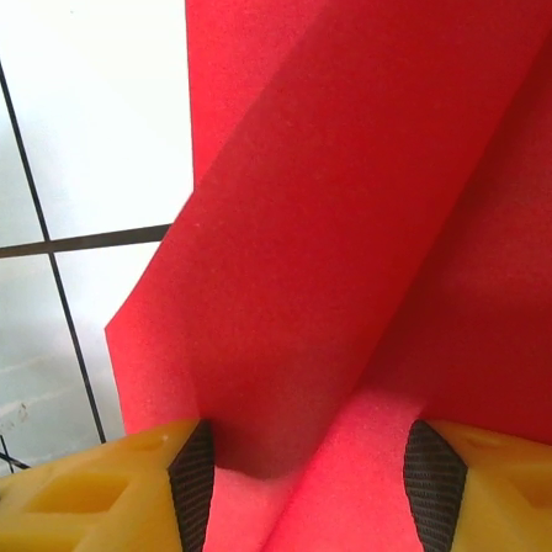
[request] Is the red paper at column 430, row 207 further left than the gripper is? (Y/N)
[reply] N
